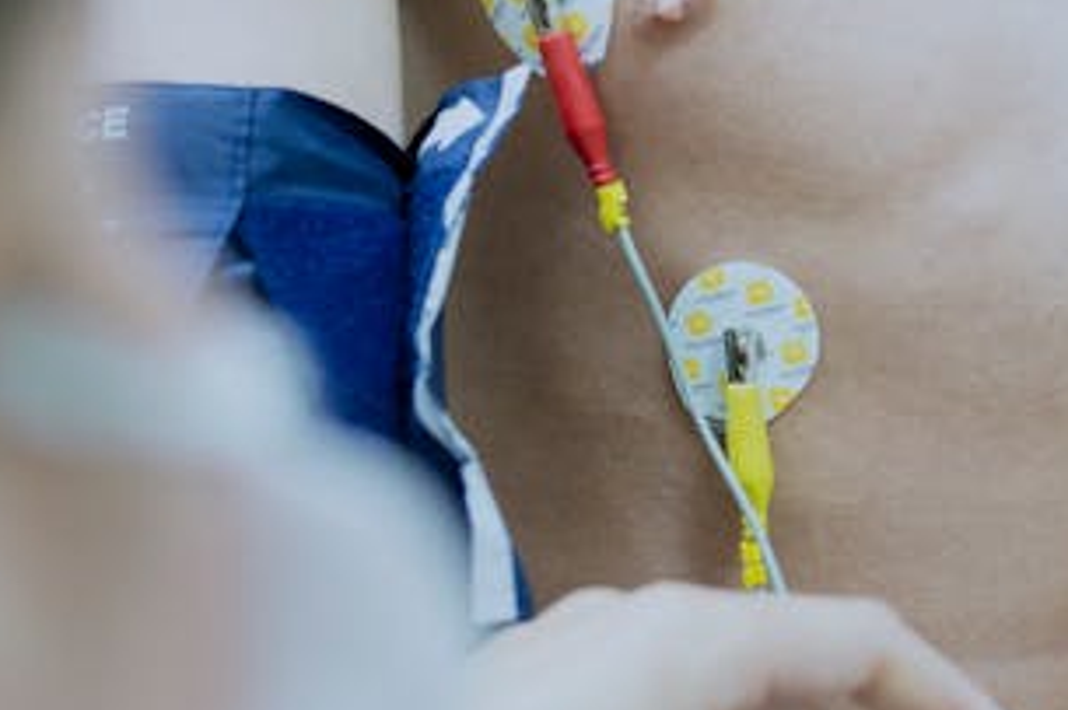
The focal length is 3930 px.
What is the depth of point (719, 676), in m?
0.78
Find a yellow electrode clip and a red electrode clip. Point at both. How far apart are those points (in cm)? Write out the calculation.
Yellow electrode clip: at (747, 445), depth ≈ 106.6 cm
Red electrode clip: at (579, 106), depth ≈ 103.4 cm
Offset in the image plane ≈ 9.9 cm
Depth offset = 106.6 - 103.4 = 3.2 cm
Total distance = √(offset in the image plane² + depth offset²) = √(9.9² + 3.2²) = 10.4 cm
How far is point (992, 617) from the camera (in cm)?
111.4
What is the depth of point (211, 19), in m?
0.94
